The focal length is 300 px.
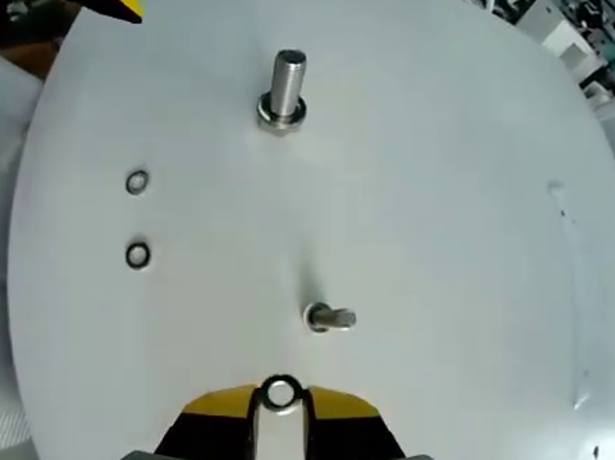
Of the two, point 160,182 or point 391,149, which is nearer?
point 160,182

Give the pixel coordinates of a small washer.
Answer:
(281, 392)

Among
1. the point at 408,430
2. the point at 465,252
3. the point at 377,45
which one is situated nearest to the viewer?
the point at 408,430

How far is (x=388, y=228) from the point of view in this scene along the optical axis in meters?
0.208

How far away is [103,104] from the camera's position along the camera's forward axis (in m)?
0.194

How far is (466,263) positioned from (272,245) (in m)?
0.157

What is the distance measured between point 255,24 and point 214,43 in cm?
5.4

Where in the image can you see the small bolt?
(330, 318)

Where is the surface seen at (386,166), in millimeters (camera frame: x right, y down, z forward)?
(62, -51, 224)

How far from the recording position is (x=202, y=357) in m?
0.158

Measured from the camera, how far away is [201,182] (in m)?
0.190

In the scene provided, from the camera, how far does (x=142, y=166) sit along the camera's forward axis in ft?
0.608

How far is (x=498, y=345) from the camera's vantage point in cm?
20.4

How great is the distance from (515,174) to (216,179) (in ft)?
1.003

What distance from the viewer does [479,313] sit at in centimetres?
20.7

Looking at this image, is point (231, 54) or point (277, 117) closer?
point (277, 117)

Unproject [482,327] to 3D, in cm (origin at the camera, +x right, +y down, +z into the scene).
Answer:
(14.7, 7.5, 20.4)

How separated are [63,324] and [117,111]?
0.174 metres

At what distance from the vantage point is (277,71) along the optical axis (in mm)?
162
